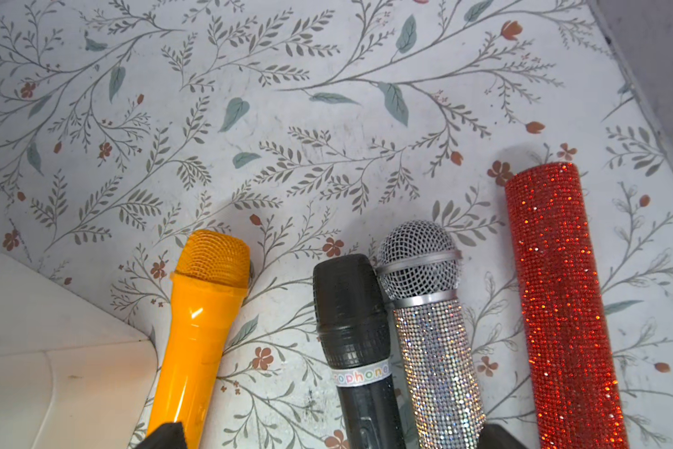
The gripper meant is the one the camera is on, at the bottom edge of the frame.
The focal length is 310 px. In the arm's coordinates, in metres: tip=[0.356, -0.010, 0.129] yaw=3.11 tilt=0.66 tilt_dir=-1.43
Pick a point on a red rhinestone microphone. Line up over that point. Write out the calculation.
Red rhinestone microphone: at (582, 431)
Going straight down, the gripper lands at: (353, 391)
Gap right in the image ≈ 0.122 m
Gap up in the image ≈ -0.015 m
Image right, in the arm's axes = (cos(yaw), sin(yaw)) = (cos(3.11), sin(3.11)) = (-1.000, 0.032)
Image up, in the arm's axes = (-sin(yaw), cos(yaw)) = (-0.032, -1.000)
Move = gap right · image right + gap up · image up = 0.122 · (-1.000, 0.032) + (-0.015) · (-0.032, -1.000) = (-0.122, 0.019) m
New position = tip + move = (0.356, -0.010) + (-0.122, 0.019) = (0.234, 0.009) m
Distance to move = √((-0.122)² + 0.019²) = 0.123 m
Lined up to begin with (within 0.02 m)? 0.123 ≥ 0.02, so no
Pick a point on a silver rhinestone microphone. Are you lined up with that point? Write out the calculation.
Silver rhinestone microphone: at (418, 271)
Going straight down, the gripper lands at: (353, 391)
Gap right in the image ≈ 0.039 m
Gap up in the image ≈ 0.064 m
Image right, in the arm's axes = (cos(yaw), sin(yaw)) = (cos(3.11), sin(3.11)) = (-1.000, 0.032)
Image up, in the arm's axes = (-sin(yaw), cos(yaw)) = (-0.032, -1.000)
Move = gap right · image right + gap up · image up = 0.039 · (-1.000, 0.032) + 0.064 · (-0.032, -1.000) = (-0.041, -0.063) m
New position = tip + move = (0.356, -0.010) + (-0.041, -0.063) = (0.315, -0.073) m
Distance to move = √((-0.041)² + (-0.063)²) = 0.075 m
Lined up (within 0.02 m)? 0.075 ≥ 0.02, so no
